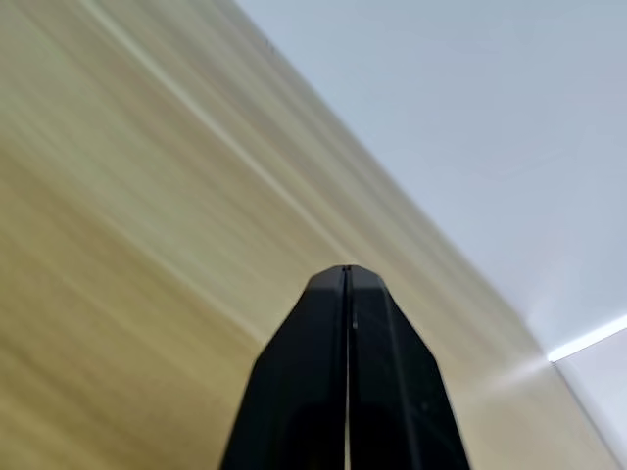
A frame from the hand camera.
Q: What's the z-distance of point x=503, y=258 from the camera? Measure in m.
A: About 0.577 m
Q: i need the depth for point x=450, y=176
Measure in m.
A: About 0.535 m
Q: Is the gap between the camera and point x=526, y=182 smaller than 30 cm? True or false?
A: False
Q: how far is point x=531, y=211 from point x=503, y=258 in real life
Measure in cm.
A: About 9.9 cm
